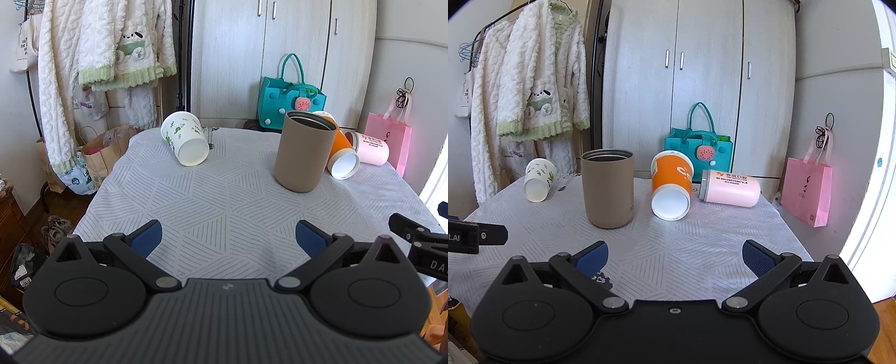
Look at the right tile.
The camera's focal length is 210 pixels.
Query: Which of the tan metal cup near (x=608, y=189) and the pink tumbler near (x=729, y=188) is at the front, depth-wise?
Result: The tan metal cup.
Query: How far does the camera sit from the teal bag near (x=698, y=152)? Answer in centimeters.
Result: 82.4 cm.
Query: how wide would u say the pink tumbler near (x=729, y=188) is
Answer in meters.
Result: 0.056 m.
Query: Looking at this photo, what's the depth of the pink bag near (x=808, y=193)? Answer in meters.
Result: 0.770 m.
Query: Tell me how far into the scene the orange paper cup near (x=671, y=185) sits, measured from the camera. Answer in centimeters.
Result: 30.2 cm.
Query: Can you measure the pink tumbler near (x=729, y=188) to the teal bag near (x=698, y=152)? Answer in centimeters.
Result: 49.3 cm.
